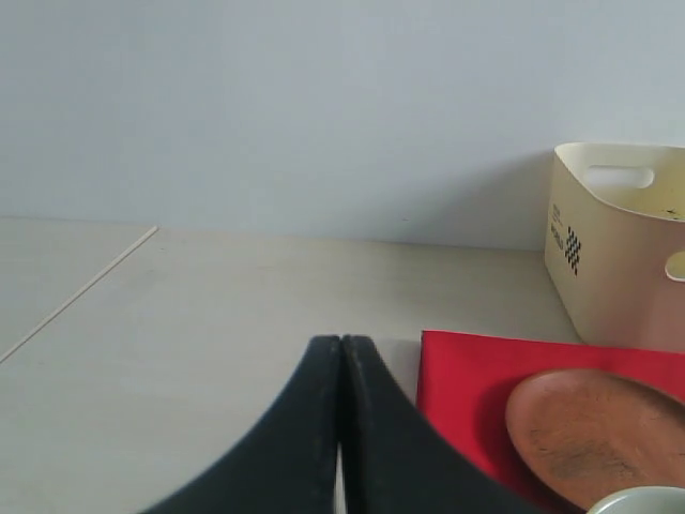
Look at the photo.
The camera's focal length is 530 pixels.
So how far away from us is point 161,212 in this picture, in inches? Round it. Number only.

29

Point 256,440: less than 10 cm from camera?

Yes

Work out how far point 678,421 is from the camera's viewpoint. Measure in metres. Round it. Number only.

0.39

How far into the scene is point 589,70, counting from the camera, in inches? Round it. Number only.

23

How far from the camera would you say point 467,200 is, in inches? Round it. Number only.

26

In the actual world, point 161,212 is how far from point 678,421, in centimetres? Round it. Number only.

64

